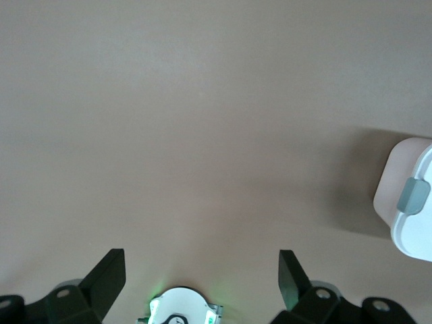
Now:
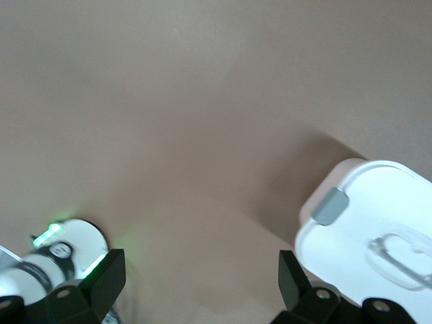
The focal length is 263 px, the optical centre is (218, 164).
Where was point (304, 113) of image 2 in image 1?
[343, 118]
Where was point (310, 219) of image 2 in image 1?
[399, 213]
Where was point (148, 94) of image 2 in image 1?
[196, 156]
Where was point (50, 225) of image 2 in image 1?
[151, 303]
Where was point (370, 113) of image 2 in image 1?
[402, 94]
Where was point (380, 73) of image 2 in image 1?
[398, 58]
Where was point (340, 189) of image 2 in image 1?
[417, 177]
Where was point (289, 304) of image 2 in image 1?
on the gripper
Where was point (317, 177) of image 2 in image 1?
[376, 168]
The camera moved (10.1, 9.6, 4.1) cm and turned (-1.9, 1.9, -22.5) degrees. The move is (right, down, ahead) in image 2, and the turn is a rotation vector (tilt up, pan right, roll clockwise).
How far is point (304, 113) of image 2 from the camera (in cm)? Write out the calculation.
Same point in image 1: (343, 118)
Lens distortion: small
Without the rotation = (343, 118) rotated by (1.9, -1.9, 22.5) degrees = (343, 159)
Parallax in y = 159 − 113 = 46 px
Pixels from centre = 159 − 164 = -5 px
Depth = (focal length × move down − pixels from centre × move ahead) ÷ parallax = (263 × 9.6 − (-5) × 4.1) ÷ 46 = (2524.8 − (-20.5)) ÷ 46 = 2545.3 ÷ 46 = 55.3 cm
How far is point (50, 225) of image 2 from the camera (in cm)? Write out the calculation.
Same point in image 1: (151, 303)
Lens distortion: small
Without the rotation = (151, 303) rotated by (1.9, -1.9, 22.5) degrees = (96, 256)
Parallax in x = 96 − 50 = 46 px
Pixels from centre = 96 − 218 = -122 px
Depth = (focal length × move right − pixels from centre × move ahead) ÷ parallax = (263 × 10.1 − (-122) × 4.1) ÷ 46 = (2656.3 − (-500.2)) ÷ 46 = 3156.5 ÷ 46 = 68.6 cm
